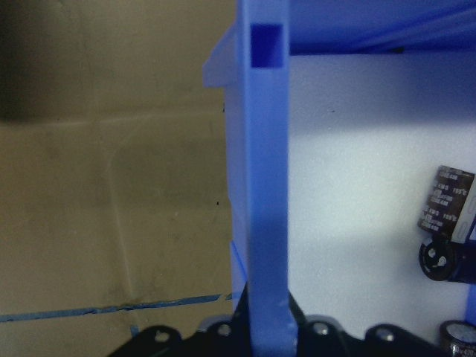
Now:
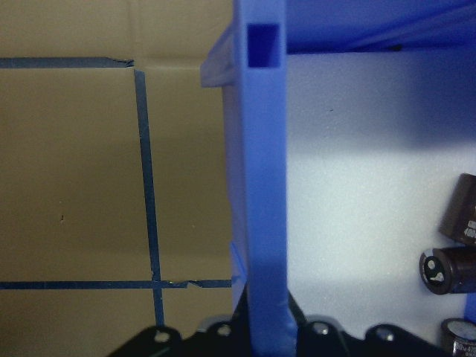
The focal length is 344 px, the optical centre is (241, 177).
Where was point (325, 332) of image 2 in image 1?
on the gripper
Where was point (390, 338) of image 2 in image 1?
on the gripper
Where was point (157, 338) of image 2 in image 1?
on the gripper
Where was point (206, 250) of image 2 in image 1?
out of view
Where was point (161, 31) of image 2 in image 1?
out of view
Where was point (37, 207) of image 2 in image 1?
out of view
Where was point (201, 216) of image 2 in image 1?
out of view
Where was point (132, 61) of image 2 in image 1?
out of view
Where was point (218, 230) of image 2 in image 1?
out of view
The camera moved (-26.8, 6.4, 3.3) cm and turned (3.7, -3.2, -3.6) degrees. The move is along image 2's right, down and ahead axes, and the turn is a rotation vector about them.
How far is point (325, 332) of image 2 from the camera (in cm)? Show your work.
Match in image 1: it moves with the camera, so can't triangulate
Depth ≈ 10.7 cm
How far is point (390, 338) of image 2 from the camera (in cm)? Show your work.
Match in image 1: it moves with the camera, so can't triangulate
Depth ≈ 10.3 cm
